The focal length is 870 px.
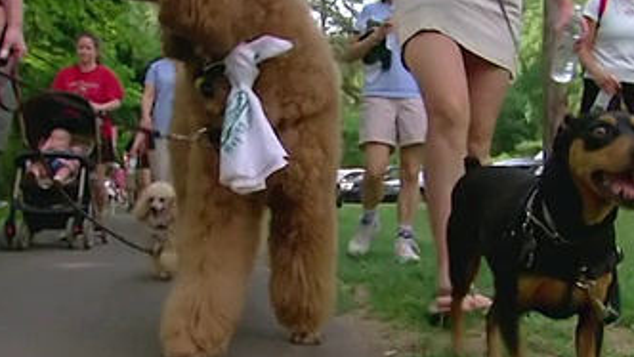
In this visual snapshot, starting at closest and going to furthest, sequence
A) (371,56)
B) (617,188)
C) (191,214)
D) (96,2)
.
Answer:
(617,188) → (191,214) → (371,56) → (96,2)

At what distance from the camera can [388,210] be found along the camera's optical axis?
15.6 m

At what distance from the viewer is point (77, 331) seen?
4153 millimetres

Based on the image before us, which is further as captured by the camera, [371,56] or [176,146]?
[371,56]

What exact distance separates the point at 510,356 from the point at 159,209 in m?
3.83

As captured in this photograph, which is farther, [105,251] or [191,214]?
[105,251]

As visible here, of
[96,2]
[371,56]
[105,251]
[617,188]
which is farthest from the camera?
[96,2]

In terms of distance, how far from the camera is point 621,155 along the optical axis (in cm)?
250

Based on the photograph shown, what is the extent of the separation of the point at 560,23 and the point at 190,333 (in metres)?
2.21

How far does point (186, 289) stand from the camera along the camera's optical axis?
3.44 m

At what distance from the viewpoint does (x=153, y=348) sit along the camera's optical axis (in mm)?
3781

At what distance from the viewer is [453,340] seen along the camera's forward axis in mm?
3636

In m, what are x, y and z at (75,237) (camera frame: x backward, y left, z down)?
(-8.15, 2.14, 0.53)

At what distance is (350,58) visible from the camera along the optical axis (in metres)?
6.09

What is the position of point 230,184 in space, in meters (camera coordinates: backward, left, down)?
(-3.34, 0.32, 0.02)

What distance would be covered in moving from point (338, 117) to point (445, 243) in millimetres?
746

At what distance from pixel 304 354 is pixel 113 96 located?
6.18m

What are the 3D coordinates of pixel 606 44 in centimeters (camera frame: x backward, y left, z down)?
(-596, -203, -94)

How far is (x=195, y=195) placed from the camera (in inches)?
143

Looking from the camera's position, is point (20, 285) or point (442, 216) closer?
point (442, 216)

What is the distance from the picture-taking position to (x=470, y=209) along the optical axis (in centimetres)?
351

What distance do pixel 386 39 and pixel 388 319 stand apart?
2.95m

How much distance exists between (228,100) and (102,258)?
408 centimetres
